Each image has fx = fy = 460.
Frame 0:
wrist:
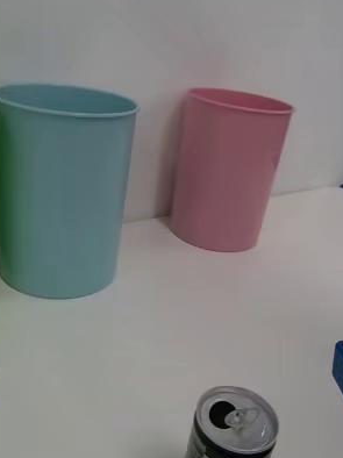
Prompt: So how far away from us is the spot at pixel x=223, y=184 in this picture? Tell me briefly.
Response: Depth: 671 millimeters.

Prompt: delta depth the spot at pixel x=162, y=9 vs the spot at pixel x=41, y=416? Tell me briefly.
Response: Something like 245 millimeters.

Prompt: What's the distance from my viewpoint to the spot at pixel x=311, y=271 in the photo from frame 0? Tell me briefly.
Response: Around 696 millimeters.

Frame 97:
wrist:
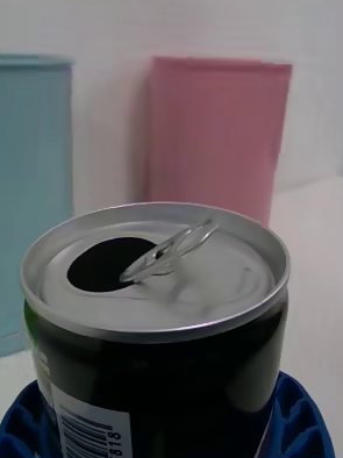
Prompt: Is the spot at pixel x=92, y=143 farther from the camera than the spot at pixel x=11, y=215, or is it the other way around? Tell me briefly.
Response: That would be the spot at pixel x=92, y=143.

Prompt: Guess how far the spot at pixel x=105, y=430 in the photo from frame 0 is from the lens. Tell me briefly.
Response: The spot at pixel x=105, y=430 in the photo from frame 0 sits about 384 millimeters away.

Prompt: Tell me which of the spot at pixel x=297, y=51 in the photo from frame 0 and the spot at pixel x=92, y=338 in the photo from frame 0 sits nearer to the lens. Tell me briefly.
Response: The closer one is the spot at pixel x=92, y=338 in the photo from frame 0.

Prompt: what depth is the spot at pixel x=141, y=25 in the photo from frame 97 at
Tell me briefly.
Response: It's roughly 525 millimeters from the lens.

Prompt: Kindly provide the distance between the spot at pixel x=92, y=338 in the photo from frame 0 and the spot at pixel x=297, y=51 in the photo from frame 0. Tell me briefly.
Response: I get 630 millimeters.

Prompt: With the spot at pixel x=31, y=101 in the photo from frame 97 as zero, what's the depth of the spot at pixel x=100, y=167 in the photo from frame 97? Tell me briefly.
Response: Estimated 248 millimeters.

